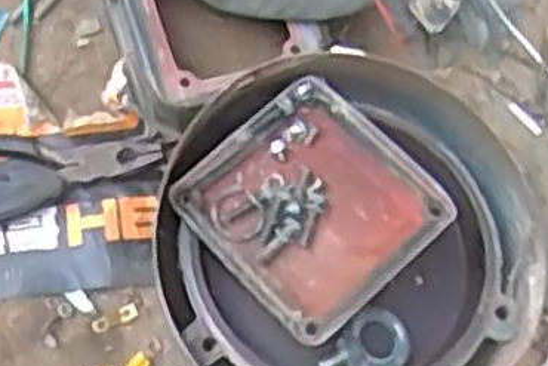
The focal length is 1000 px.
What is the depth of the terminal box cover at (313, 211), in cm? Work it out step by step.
Endpoints: (239, 127), (388, 284)
Actual span: about 11.3 cm
Span in the image = sqrt((388 - 239)^2 + (284 - 127)^2) = 216 px
Distance = focal length * actual span / span in the image = 1000 * 11.3 / 216 = 52.3 cm
